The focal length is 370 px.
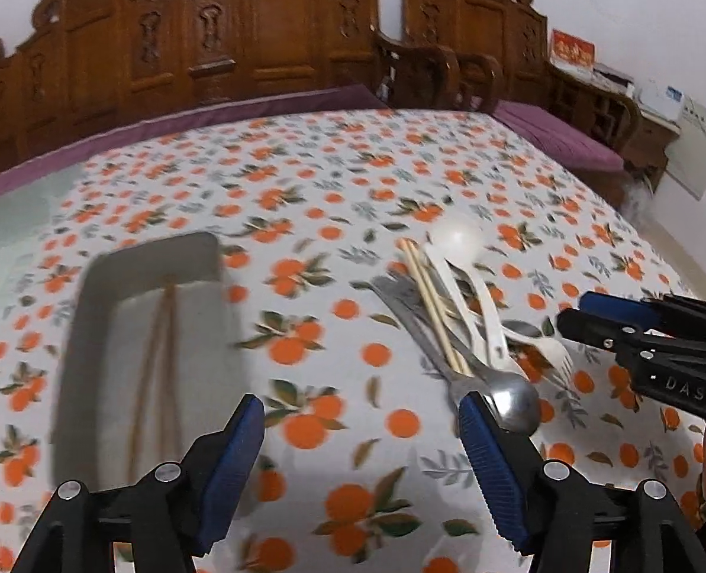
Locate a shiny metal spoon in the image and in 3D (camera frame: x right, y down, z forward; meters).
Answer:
(511, 398), at (0.108, 0.076, 0.223)

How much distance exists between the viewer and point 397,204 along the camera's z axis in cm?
41.0

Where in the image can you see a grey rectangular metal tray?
(80,330)

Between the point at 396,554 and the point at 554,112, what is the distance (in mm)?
1703

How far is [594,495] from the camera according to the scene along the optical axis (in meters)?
0.06

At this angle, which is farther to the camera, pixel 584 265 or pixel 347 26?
pixel 347 26

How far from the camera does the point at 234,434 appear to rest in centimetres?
9.1

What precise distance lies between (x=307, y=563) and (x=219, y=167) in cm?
48.2

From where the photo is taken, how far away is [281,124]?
599 mm

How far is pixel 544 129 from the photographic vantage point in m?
1.01

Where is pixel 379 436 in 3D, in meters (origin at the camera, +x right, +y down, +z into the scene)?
(0.017, 0.095, 0.217)

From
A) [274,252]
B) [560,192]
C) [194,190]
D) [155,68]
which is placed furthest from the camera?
[155,68]

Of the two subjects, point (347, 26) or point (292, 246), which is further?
point (347, 26)

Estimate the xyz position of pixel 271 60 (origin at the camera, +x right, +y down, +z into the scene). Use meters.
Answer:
(-0.285, -0.786, 1.066)

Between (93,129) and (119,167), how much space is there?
81.3 cm

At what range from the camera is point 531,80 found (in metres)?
1.29

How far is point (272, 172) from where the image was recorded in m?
0.46

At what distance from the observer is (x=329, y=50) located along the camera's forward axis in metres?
1.10

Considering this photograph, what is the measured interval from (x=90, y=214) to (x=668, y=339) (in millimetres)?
590
